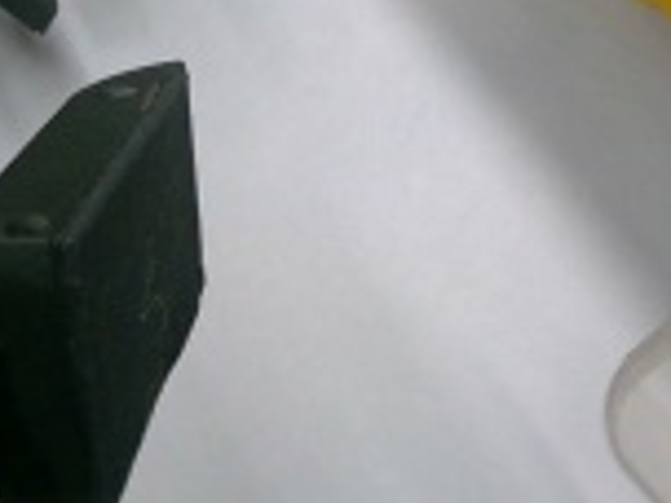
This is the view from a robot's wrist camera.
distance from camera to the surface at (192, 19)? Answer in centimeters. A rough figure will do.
approximately 39 centimeters
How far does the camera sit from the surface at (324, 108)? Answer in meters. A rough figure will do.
approximately 0.36 meters
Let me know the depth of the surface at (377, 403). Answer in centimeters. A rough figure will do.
approximately 31 centimeters
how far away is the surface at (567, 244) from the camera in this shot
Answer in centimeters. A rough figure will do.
approximately 31 centimeters
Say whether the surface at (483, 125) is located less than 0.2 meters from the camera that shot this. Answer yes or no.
no
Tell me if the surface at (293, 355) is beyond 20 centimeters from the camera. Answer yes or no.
yes
